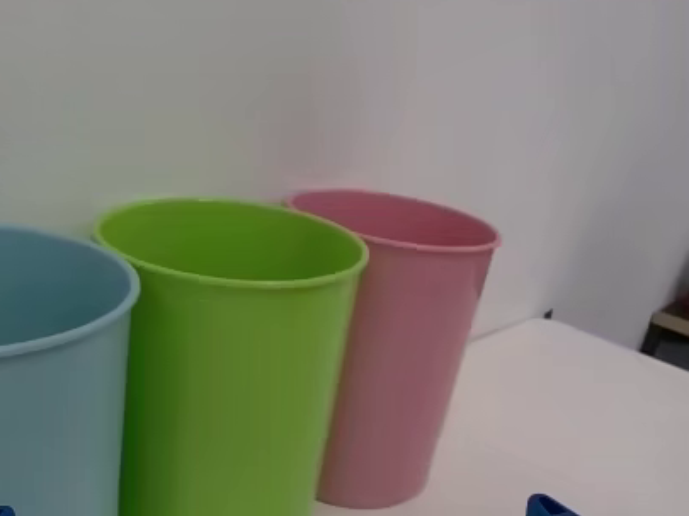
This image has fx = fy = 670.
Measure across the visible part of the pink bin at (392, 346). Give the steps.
Physical size ≈ 25.2 cm
Edge pixels: (390, 194), (422, 487)
Apparent size = √((422 − 390)² + (487 − 194)²) = 295 px
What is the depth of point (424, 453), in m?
0.545
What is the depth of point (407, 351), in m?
0.479
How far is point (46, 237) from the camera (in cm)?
36.7
